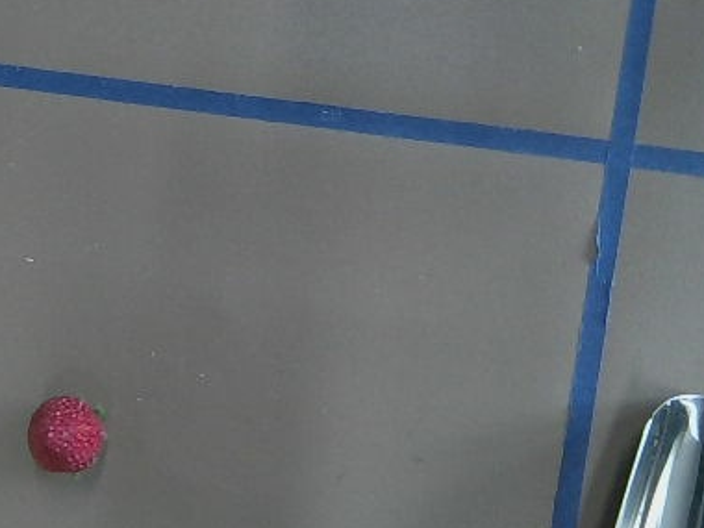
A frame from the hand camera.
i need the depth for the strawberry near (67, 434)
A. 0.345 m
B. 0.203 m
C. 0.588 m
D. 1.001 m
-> A
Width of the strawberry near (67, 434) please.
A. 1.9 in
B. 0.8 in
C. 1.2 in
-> C
